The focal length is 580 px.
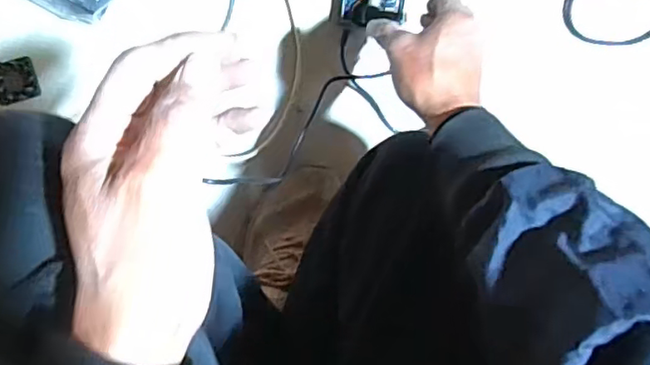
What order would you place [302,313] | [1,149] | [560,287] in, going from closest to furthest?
[1,149] → [560,287] → [302,313]

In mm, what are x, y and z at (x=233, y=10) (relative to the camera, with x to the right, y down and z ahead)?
(-110, -204, 661)

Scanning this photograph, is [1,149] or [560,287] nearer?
[1,149]

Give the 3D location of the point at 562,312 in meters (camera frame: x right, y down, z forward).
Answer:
(0.116, 0.064, 0.326)

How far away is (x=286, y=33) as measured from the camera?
67.6 centimetres

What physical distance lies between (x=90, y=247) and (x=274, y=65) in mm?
488

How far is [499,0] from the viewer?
0.764 m

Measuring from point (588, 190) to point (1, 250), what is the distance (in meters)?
0.323

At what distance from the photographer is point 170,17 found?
0.658 meters

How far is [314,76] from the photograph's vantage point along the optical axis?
70.1 cm

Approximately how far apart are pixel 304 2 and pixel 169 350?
0.520 meters

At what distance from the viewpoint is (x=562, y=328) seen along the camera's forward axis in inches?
12.67

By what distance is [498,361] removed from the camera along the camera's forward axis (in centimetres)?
34.7

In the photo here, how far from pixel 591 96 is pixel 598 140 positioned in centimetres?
5.9

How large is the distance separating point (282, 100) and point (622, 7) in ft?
1.388

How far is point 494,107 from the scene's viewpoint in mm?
814

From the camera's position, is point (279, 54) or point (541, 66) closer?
point (279, 54)

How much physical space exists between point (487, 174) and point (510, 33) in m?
0.442

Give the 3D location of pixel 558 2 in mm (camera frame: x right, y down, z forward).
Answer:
(278, -223, 748)

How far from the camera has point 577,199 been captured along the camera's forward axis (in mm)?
364

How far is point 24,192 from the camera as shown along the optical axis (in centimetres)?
26.1

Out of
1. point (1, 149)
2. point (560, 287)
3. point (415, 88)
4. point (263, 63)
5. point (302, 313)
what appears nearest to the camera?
point (1, 149)

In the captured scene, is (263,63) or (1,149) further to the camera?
(263,63)
